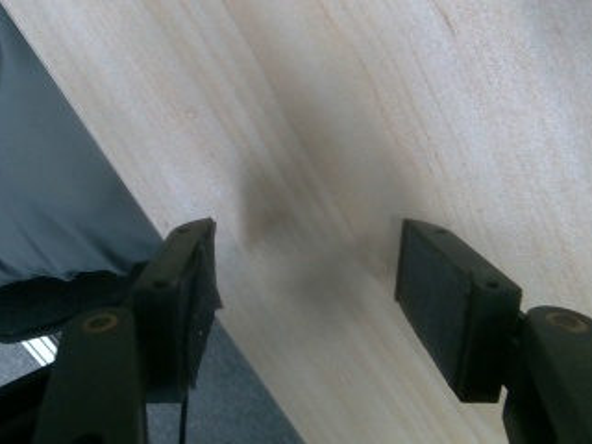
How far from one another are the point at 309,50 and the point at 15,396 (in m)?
0.096

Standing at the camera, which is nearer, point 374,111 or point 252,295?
point 374,111

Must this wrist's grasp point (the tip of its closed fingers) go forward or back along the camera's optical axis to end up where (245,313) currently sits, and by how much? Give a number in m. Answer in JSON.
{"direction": "forward", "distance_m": 0.024}

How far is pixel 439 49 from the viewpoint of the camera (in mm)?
101

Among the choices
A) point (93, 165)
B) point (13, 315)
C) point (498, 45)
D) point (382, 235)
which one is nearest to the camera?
point (498, 45)

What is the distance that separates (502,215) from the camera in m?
0.115

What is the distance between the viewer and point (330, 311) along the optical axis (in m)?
0.133

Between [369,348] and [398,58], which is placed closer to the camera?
[398,58]

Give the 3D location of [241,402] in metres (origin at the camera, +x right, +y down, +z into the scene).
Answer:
(-0.117, 0.385, 0.851)

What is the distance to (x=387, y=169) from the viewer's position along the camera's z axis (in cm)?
11.3

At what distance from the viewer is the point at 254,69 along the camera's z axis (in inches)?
4.18

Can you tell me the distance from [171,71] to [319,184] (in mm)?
52

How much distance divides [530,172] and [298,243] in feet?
0.216

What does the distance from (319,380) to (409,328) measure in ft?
0.124

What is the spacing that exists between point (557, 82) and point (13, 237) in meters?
0.227

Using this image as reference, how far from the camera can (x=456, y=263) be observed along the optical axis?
77 millimetres

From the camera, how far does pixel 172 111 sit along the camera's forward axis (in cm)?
11.2

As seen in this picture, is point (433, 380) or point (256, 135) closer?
point (256, 135)

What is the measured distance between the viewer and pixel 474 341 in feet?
0.236

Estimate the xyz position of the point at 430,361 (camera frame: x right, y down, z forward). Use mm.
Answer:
(44, 46, 136)

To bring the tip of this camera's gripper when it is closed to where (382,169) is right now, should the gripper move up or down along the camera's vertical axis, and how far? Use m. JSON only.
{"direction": "up", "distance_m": 0.021}

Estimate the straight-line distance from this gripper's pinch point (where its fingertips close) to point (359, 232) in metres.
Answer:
0.019

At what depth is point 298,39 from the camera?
0.103 metres

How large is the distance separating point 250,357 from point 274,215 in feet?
0.184

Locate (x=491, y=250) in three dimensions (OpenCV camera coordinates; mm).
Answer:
(56, 8, 119)

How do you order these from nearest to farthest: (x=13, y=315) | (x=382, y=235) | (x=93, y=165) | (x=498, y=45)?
1. (x=498, y=45)
2. (x=382, y=235)
3. (x=93, y=165)
4. (x=13, y=315)

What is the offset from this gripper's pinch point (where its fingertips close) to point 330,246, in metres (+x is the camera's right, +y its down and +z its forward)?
(0.008, 0.001, 0.011)
